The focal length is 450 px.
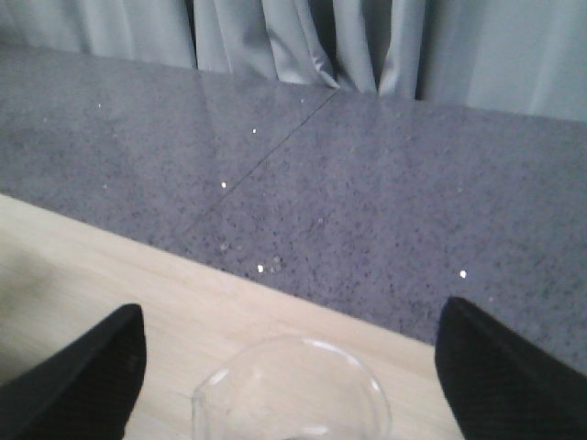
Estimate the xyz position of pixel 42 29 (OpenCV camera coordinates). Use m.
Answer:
(-0.383, -0.272, 0.682)

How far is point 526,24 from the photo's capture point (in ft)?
1.396

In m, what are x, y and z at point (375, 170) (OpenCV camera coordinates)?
(0.064, -0.033, 0.368)

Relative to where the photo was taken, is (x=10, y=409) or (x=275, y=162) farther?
(x=275, y=162)

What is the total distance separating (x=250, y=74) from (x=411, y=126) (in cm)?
22.7

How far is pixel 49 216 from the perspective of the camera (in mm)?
292

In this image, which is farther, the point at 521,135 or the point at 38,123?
the point at 38,123

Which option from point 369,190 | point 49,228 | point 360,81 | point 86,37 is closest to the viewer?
point 49,228

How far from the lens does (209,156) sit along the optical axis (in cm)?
39.4

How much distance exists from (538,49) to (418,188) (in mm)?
206

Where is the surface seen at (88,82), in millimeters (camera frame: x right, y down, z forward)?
(-259, -158, 563)

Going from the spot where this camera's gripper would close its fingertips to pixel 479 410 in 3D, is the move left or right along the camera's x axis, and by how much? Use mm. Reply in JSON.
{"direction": "right", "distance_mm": 38}

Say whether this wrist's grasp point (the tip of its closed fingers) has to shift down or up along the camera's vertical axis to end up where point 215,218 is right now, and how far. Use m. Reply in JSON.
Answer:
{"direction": "up", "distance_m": 0.026}

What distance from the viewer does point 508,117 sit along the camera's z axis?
0.442m

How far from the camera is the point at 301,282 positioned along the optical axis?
0.262 metres

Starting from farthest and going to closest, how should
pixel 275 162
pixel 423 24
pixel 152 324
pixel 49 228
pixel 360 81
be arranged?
pixel 360 81 → pixel 423 24 → pixel 275 162 → pixel 49 228 → pixel 152 324

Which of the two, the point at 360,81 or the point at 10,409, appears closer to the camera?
the point at 10,409

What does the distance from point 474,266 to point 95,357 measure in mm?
234

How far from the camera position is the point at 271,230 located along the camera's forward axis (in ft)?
0.996

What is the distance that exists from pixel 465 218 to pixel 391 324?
11.3 cm

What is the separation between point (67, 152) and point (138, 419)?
0.303 m

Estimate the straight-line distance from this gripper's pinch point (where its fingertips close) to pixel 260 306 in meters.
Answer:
0.108

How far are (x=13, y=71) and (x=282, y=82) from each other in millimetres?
375

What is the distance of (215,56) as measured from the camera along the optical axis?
1.867 feet

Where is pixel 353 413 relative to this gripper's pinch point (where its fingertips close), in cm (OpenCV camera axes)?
(2.1, 4.7, 5.8)

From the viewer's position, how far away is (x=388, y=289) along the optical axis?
0.839 ft

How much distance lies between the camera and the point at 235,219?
31.6cm
